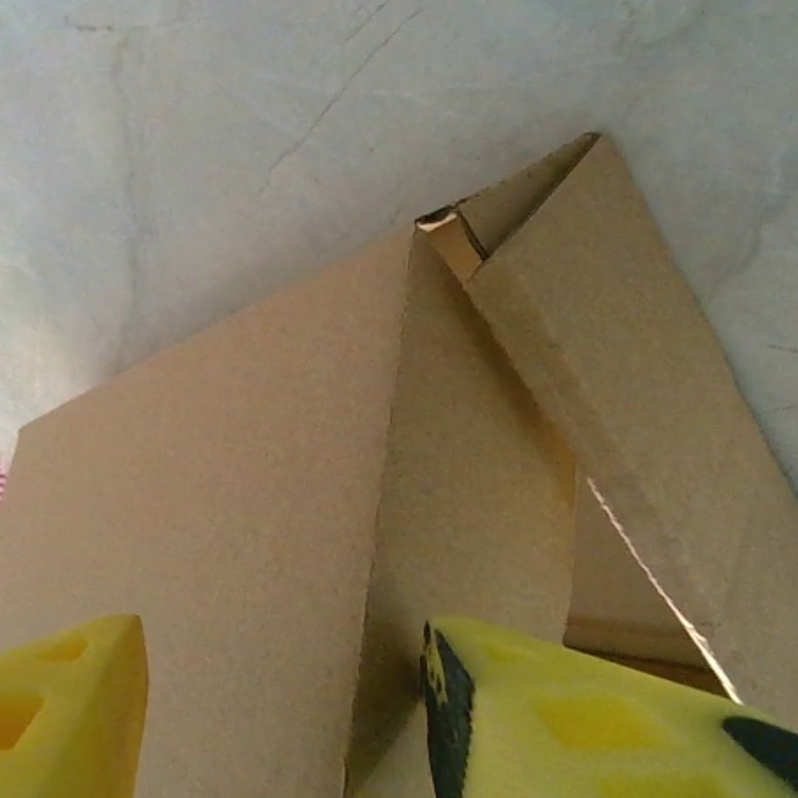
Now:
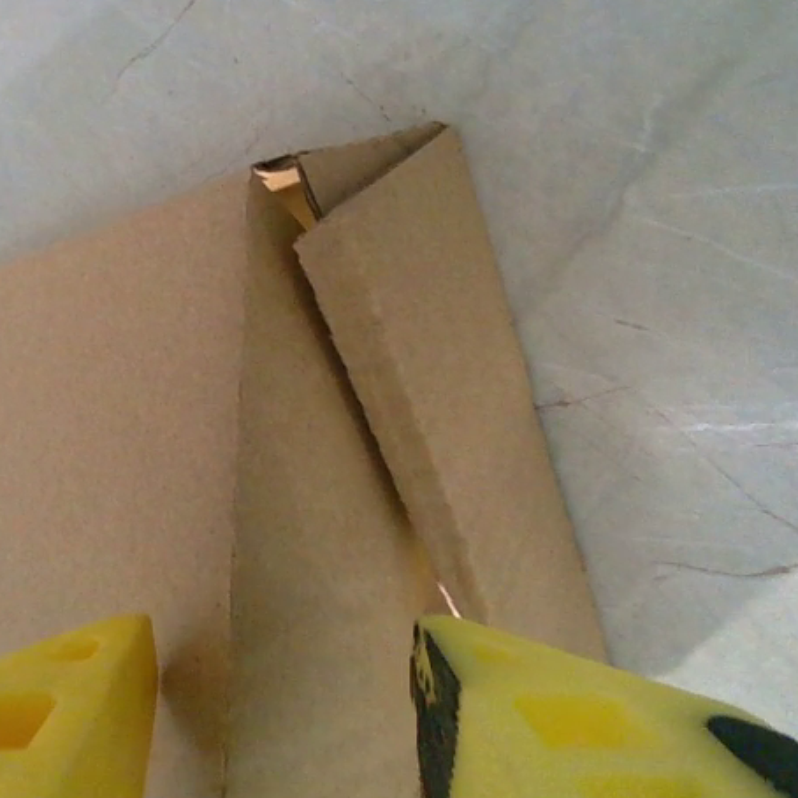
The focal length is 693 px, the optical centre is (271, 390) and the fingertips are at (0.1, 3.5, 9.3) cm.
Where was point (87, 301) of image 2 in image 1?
[266, 355]
